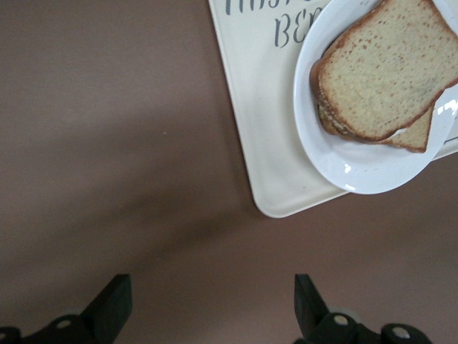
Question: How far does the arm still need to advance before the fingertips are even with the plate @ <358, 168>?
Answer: Approx. 17.5 cm.

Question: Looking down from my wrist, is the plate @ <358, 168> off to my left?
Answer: No.

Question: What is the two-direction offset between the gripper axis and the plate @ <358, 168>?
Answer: Right by 16.4 cm, up by 5.6 cm.

